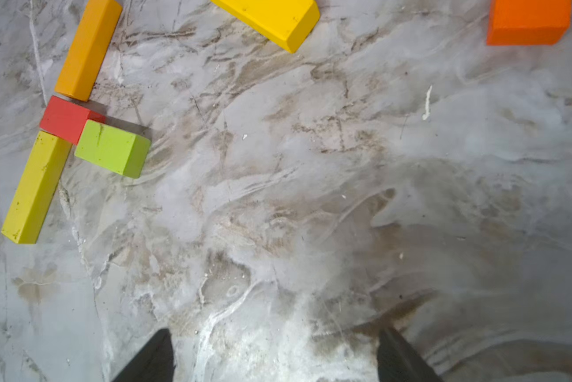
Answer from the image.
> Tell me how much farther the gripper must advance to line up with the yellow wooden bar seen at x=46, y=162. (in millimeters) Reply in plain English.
Counting only the direction the gripper points, the yellow wooden bar seen at x=46, y=162 is ahead of the jaw tips by 167 millimeters.
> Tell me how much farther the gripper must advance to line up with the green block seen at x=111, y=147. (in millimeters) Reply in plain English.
Counting only the direction the gripper points, the green block seen at x=111, y=147 is ahead of the jaw tips by 146 millimeters.
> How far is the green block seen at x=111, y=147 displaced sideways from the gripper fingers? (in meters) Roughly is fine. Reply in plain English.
The horizontal offset in the image from the tool tip to the green block seen at x=111, y=147 is 0.13 meters left.
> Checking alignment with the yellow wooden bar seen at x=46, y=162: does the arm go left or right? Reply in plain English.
Compared with the jaws, the yellow wooden bar seen at x=46, y=162 is off to the left.
